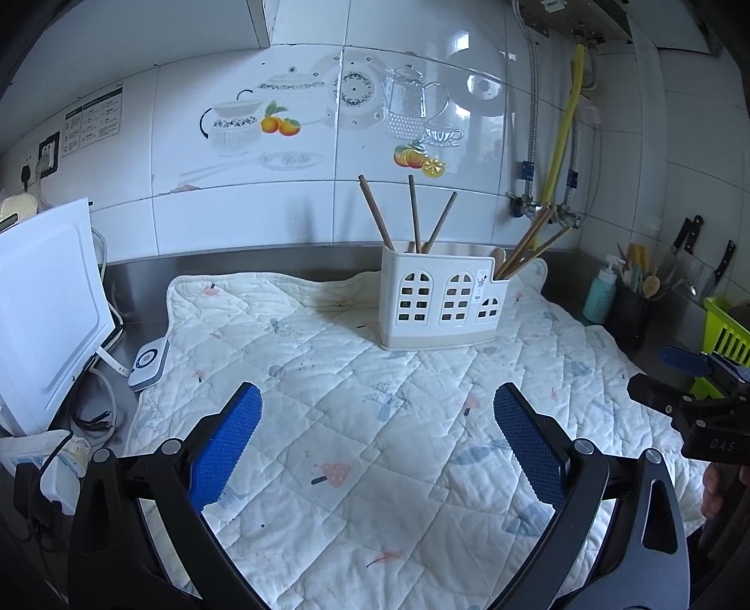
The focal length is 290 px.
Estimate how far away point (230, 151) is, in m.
0.373
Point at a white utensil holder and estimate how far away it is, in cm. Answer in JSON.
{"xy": [441, 297], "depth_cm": 38.1}
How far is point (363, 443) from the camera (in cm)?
25.9
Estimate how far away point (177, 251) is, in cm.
41.5
